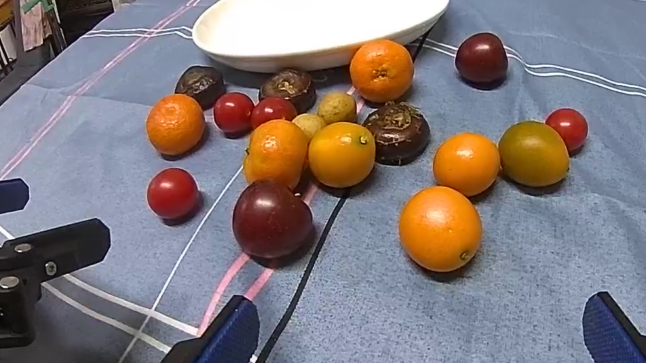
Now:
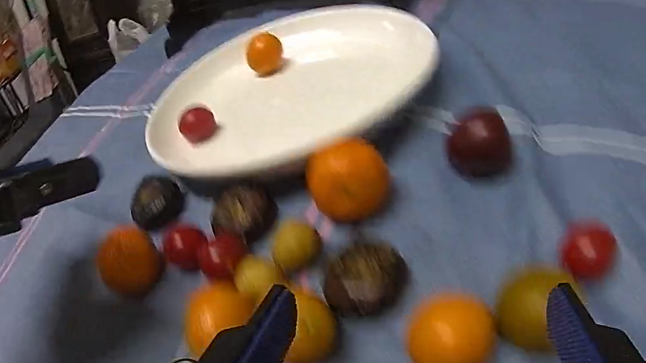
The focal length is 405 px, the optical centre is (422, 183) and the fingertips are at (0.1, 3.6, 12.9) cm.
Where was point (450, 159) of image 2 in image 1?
[456, 67]
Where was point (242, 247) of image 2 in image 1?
[291, 107]
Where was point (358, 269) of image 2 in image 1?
[393, 118]
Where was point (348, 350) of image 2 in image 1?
[380, 182]
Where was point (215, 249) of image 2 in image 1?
[269, 106]
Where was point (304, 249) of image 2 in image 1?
[348, 109]
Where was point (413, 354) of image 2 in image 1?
[436, 170]
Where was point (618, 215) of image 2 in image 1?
[588, 115]
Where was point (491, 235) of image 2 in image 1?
[490, 117]
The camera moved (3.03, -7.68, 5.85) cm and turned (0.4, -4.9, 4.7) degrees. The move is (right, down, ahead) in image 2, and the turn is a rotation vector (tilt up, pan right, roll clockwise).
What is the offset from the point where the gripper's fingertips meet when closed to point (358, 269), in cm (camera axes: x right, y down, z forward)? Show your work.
In image 1: (393, 118)
Lens distortion: small
With the camera's turn undone = (393, 118) rotated by (-0.4, 4.9, -4.7) degrees = (423, 122)
Shift in y = 122 - 269 = -147 px
Pixels from centre = 122 - 183 = -61 px
Depth = (focal length · move down - pixels from centre · move ahead) / shift = (405 · (-7.68) - (-61) · 5.85) / (-147) = (-3110.4 - (-356.85)) / (-147) = -2753.55 / (-147) = 18.7 cm
Right of the camera = (x - centre x) · depth / focal length = (358 - 422) · 18.7 / 405 = -3.0 cm
Down from the camera = (y - centre y) · depth / focal length = (269 - 183) · 18.7 / 405 = 4.0 cm
Offset = (right, down, depth) - fingertips = (-3.0, 4.0, 18.7) - (0.1, 3.6, 12.9) = (-3.1, 0.4, 5.8) cm
If I closed now, would that point be between the fingertips? no
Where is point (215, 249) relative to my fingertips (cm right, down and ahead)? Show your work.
In image 1: (269, 106)
Lens distortion: too large to triangulate
Depth ≈ 19.4 cm
Right of the camera ≈ -11.1 cm
Down from the camera ≈ 3.5 cm
Offset = (right, down, depth) - fingertips = (-11.1, 3.5, 19.4) - (0.1, 3.6, 12.9) = (-11.2, -0.1, 6.5) cm
If I closed now, would that point be between the fingertips? no
